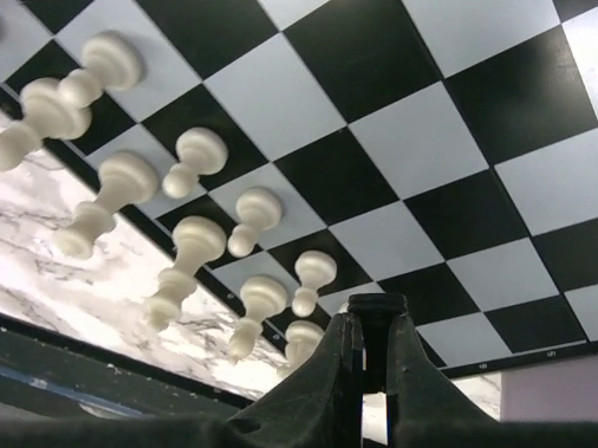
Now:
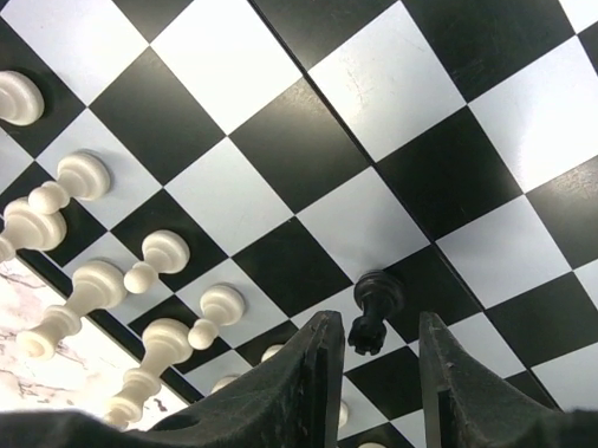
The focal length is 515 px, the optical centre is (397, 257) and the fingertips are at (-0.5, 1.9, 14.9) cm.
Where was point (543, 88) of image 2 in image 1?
out of view
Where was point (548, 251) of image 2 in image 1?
out of view
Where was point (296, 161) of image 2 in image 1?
[356, 67]
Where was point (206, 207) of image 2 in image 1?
[249, 107]
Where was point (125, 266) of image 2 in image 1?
[158, 162]
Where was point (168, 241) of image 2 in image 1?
[207, 141]
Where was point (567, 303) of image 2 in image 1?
out of view
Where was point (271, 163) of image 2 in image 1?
[328, 67]
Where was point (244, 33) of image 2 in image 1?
out of view
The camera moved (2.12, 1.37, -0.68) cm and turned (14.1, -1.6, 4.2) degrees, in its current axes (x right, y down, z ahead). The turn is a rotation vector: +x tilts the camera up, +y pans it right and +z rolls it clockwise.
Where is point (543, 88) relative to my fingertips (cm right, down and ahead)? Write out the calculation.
Same point in image 1: out of view, so can't triangulate
Depth by eye ≈ 13.4 cm
Right of the camera = (x − centre x) × depth ÷ focal length = (543 − 397) × 13.4 ÷ 515 = 3.8 cm
Down from the camera = (y − centre y) × depth ÷ focal length = (88 − 257) × 13.4 ÷ 515 = -4.4 cm
Offset = (right, down, depth) − fingertips = (3.8, -4.4, 13.4) − (-0.5, 1.9, 14.9) = (4.3, -6.3, -1.5) cm
Between the fingers? no
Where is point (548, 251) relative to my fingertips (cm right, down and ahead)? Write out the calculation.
Same point in image 1: out of view, so can't triangulate
Depth by eye ≈ 16.0 cm
Right of the camera = (x − centre x) × depth ÷ focal length = (548 − 397) × 16.0 ÷ 515 = 4.7 cm
Down from the camera = (y − centre y) × depth ÷ focal length = (251 − 257) × 16.0 ÷ 515 = -0.2 cm
Offset = (right, down, depth) − fingertips = (4.7, -0.2, 16.0) − (-0.5, 1.9, 14.9) = (5.2, -2.1, 1.1) cm
Between the fingers? no
